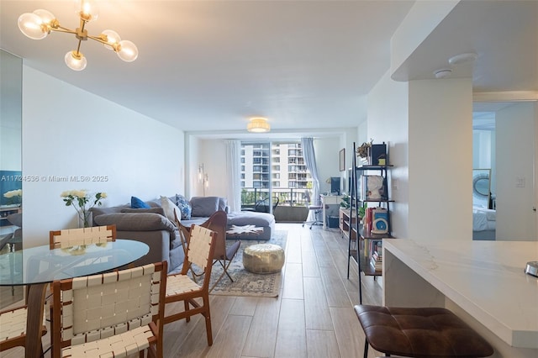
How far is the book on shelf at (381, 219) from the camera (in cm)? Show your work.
Opposite edges: (381, 207), (379, 234)
Physical span ≈ 28.2 cm
Span in the image = sqrt((381 - 379)^2 + (234 - 207)^2) = 27 px
Focal length ≈ 260 px
Depth = focal length * physical span / span in the image = 260 * 28.2 / 27 = 271.6 cm
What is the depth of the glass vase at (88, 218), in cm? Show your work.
Opposite edges: (88, 211), (88, 227)
Physical span ≈ 21.1 cm
Span in the image = 227 - 211 = 16 px
Depth = focal length * physical span / span in the image = 260 * 21.1 / 16 = 342.9 cm
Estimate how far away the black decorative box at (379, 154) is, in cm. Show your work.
Opposite edges: (378, 143), (378, 165)
Physical span ≈ 25.2 cm
Span in the image = 165 - 143 = 22 px
Depth = focal length * physical span / span in the image = 260 * 25.2 / 22 = 297.8 cm
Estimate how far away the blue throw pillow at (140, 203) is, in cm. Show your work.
Opposite edges: (130, 206), (150, 206)
Physical span ≈ 31.7 cm
Span in the image = 150 - 130 = 20 px
Depth = focal length * physical span / span in the image = 260 * 31.7 / 20 = 412.1 cm
